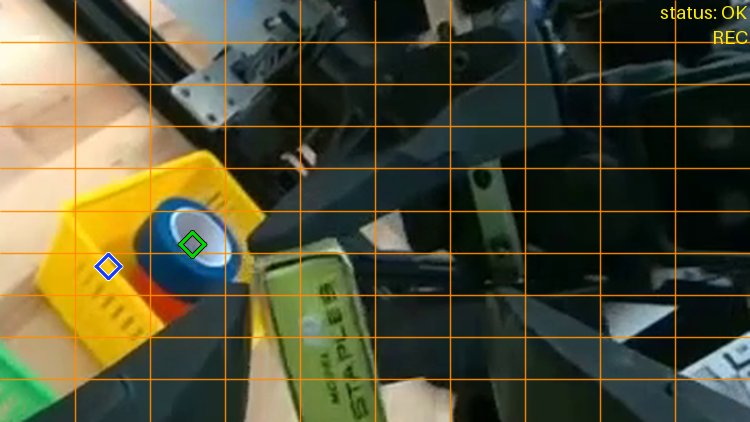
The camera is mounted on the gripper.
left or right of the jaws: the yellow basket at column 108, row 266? Left.
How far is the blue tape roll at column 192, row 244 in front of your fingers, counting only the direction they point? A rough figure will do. 0.27 metres.
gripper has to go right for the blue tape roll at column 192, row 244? No.
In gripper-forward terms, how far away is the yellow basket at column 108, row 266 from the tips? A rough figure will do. 0.22 metres.
